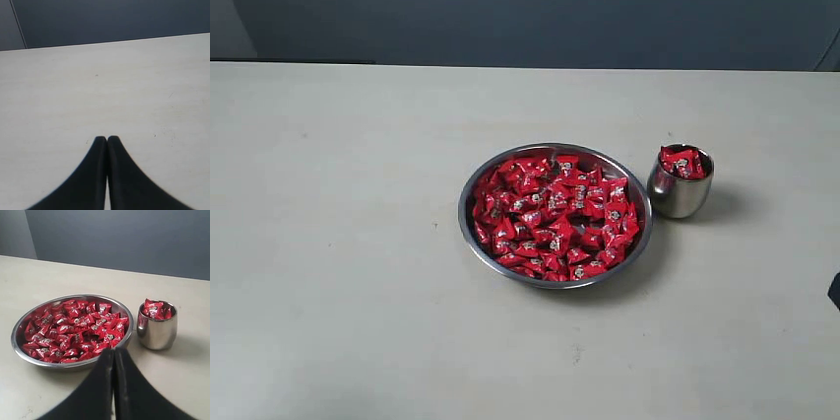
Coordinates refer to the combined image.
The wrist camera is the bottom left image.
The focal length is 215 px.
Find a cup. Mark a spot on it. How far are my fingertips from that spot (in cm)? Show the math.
Where the fingertips would meet: pixel (114, 363), depth ≈ 12.0 cm
Cup: pixel (156, 333), depth ≈ 37.1 cm
Forward = object depth − fingertip depth = 37.1 − 12.0 = 25.1 cm
Right of the fingertips ≈ 7.1 cm
Down from the fingertips ≈ 1.5 cm
Distance = √(forward² + right² + down²) = √(25.1² + 7.1² + 1.5²) = 26.1 cm
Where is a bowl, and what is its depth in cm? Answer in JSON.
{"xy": [18, 330], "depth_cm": 41.5}
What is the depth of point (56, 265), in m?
0.801
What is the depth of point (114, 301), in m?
0.492
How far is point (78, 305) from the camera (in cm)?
50.9
